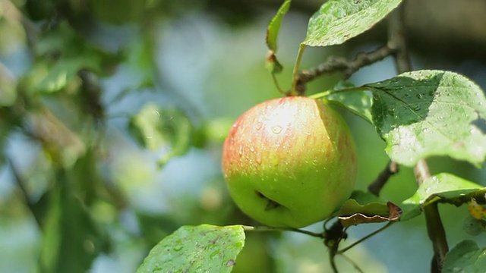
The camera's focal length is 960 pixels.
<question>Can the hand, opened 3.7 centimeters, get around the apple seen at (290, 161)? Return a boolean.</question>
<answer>False</answer>
